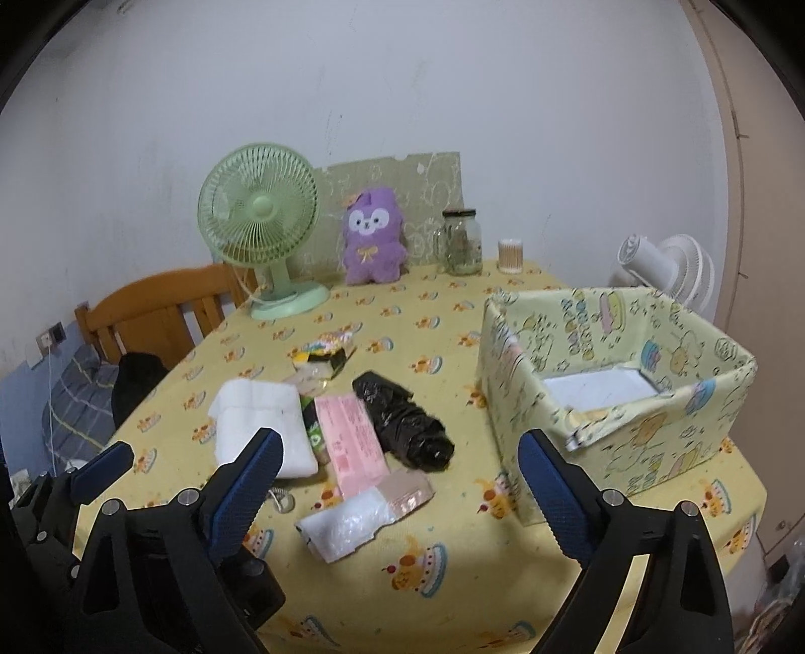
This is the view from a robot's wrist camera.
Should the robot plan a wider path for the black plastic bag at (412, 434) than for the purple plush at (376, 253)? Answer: no
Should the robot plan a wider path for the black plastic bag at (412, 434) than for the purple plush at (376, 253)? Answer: no
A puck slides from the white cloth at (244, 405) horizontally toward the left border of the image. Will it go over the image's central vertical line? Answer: no
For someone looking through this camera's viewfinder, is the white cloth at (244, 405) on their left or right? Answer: left
